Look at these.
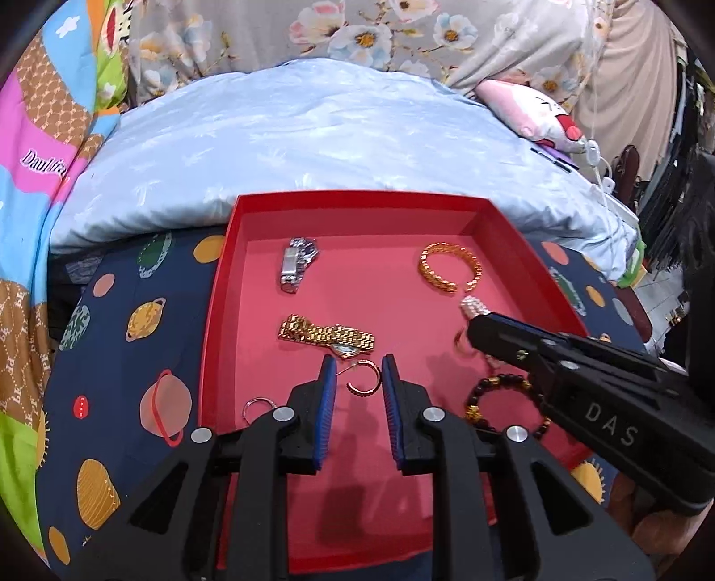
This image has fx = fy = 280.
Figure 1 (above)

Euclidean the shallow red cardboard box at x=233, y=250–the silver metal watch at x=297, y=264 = 2.0 inches
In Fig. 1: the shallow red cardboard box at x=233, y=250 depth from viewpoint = 7.0 inches
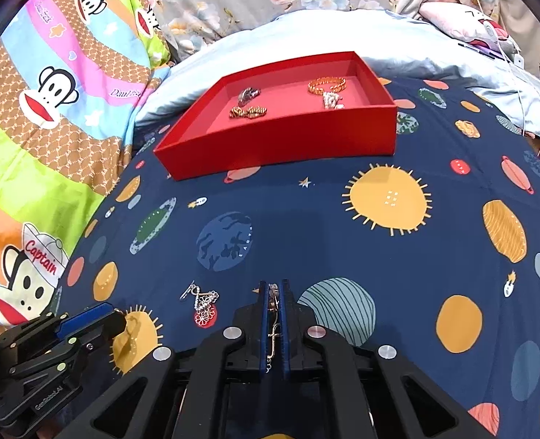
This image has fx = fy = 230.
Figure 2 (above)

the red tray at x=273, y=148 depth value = 7.8 inches
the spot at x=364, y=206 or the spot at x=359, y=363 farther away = The spot at x=364, y=206
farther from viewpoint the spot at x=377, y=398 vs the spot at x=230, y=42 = The spot at x=230, y=42
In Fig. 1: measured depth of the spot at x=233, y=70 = 25.2 inches
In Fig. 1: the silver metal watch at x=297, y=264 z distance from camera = 8.1 inches
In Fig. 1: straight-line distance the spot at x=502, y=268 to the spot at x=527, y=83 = 42.5 inches
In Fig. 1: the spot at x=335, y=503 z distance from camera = 4.5 inches
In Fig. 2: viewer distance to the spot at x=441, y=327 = 3.6 inches
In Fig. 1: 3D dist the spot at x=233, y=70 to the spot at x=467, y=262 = 38.5 inches
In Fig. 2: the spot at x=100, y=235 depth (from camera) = 10.1 inches
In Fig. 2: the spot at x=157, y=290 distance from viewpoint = 6.6 inches
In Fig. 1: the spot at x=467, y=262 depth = 9.8 inches
